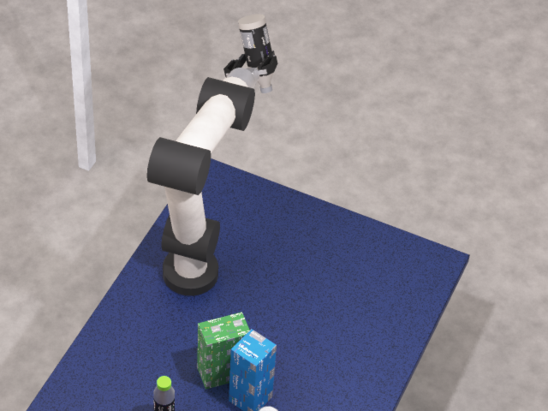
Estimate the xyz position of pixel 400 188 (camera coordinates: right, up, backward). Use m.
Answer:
(0.380, 0.050, -4.742)

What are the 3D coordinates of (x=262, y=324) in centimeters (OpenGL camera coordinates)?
(-2.7, -27.4, -363.7)

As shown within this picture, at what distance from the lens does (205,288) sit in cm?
367.3

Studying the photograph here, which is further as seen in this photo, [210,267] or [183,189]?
[210,267]

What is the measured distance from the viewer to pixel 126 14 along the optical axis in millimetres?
5191

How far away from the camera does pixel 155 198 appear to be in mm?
4672

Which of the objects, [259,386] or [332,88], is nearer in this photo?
[259,386]

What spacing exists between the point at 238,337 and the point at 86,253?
1216 millimetres

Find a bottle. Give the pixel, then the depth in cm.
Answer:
(256, 45), 380.2 cm

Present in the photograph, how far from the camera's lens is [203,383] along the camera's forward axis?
138.58 inches

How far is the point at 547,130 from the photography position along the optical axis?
4931mm

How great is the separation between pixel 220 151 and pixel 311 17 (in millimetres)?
681

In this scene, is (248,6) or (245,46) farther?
(248,6)

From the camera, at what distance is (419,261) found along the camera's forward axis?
12.404 ft

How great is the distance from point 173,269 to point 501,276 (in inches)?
48.49

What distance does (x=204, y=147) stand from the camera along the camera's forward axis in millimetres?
3359

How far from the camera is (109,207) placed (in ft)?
15.222

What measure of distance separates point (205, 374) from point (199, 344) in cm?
7.0
